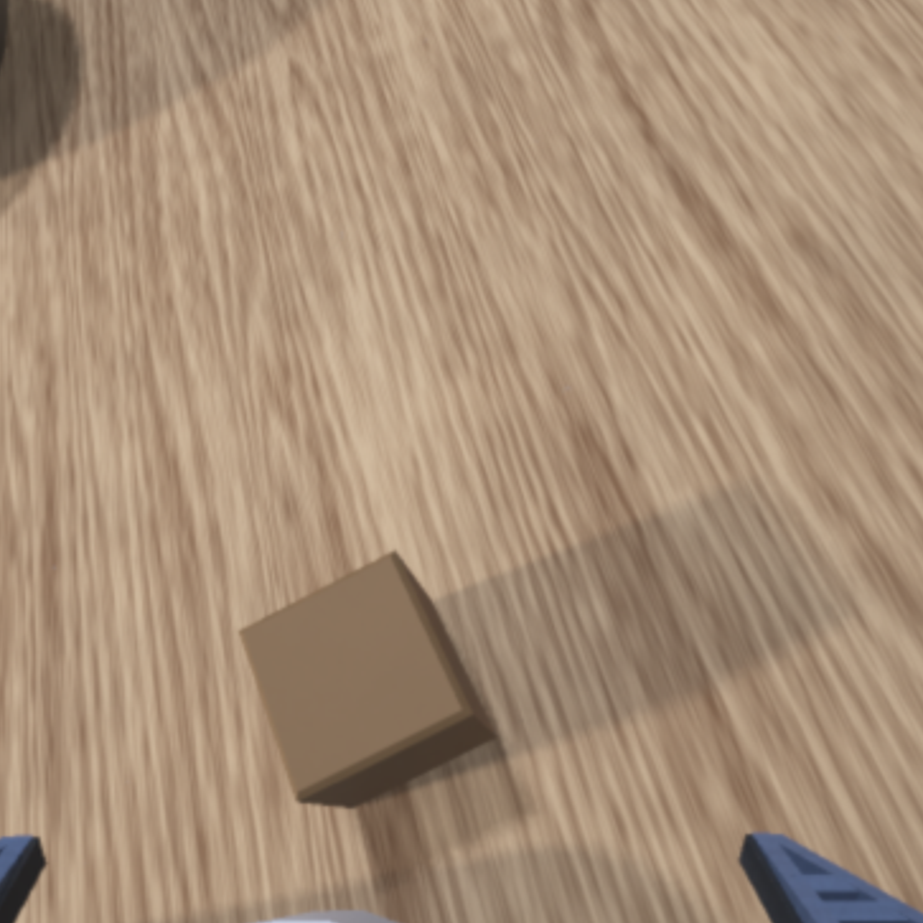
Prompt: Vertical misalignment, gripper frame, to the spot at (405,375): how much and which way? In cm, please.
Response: 3.8 up

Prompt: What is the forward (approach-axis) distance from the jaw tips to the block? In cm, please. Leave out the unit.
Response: 4.4

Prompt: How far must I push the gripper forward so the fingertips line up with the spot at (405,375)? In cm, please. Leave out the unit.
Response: 14.1

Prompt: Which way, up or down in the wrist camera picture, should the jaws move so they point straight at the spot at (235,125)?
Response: up

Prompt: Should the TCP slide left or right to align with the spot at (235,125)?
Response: left

